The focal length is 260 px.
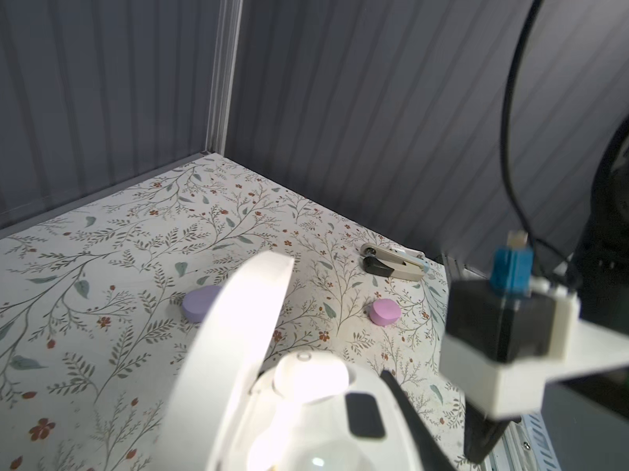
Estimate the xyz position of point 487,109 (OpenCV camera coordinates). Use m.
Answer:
(0.379, -0.259, 0.571)

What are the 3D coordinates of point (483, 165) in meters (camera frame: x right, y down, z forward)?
(0.404, -0.157, 0.622)

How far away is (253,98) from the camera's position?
71.3 centimetres

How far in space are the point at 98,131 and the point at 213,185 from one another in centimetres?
22.1

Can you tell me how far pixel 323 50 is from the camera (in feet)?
2.009

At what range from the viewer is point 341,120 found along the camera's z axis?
670 millimetres

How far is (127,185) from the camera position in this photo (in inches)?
21.27

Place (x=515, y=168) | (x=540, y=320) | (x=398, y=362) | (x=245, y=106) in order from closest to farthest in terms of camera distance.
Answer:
(x=540, y=320) → (x=398, y=362) → (x=515, y=168) → (x=245, y=106)

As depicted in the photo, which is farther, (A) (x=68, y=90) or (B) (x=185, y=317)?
(A) (x=68, y=90)

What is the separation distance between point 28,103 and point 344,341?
1.809ft

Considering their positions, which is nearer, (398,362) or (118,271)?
(118,271)

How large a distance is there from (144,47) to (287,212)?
0.396 m

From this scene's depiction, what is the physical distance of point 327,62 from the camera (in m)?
0.621

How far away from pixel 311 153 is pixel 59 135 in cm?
50.7

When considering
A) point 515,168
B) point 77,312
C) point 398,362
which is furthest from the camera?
point 515,168

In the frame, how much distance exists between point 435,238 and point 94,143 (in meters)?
0.795

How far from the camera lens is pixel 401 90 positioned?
1.978 ft

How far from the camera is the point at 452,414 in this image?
39.2cm

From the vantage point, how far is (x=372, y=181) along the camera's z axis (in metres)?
0.719

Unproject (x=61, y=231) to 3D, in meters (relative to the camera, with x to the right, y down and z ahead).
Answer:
(-0.381, -0.005, 0.405)

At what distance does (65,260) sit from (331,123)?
58.4 centimetres

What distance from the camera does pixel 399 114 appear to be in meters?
0.627

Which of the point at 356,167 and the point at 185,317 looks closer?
the point at 185,317
